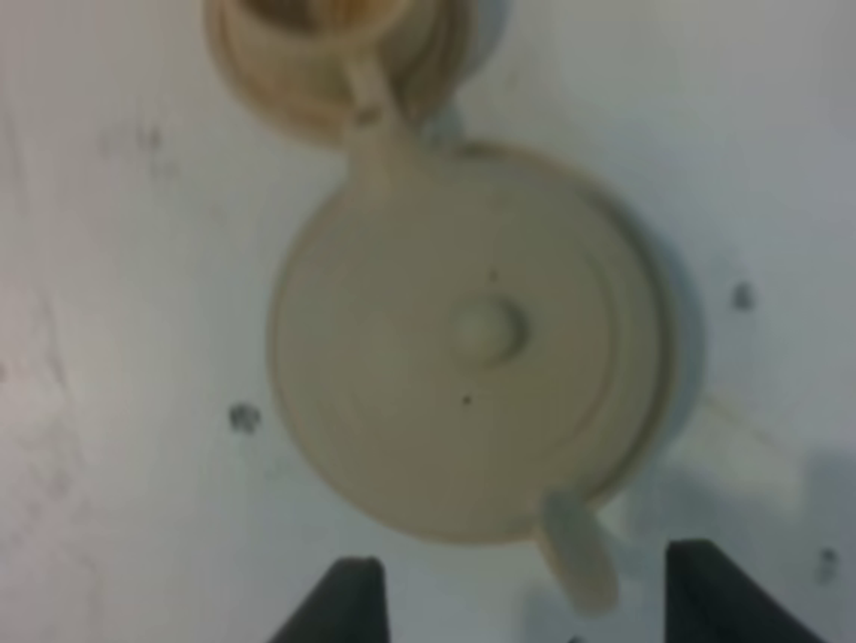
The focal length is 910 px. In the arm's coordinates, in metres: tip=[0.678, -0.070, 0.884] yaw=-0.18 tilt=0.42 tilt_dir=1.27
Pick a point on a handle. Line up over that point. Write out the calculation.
Handle: at (572, 546)
Where the gripper would land: (449, 480)
Error right in the image ≈ 0.031 m
Error up in the image ≈ -0.017 m
Image right, in the arm's axes = (cos(yaw), sin(yaw)) = (cos(-0.18), sin(-0.18)) = (0.984, -0.179)
Image up, in the arm's axes = (-sin(yaw), cos(yaw)) = (0.179, 0.984)
Move = error right * image right + error up * image up = 0.031 * (0.984, -0.179) + (-0.017) * (0.179, 0.984) = (0.027, -0.022) m
Target = tip + move = (0.678, -0.070) + (0.027, -0.022) = (0.705, -0.092) m
Distance to move = sqrt(0.027^2 + (-0.022)^2) = 0.035 m
Lined up before moving (within 0.02 m)? 0.035 >= 0.02, so no
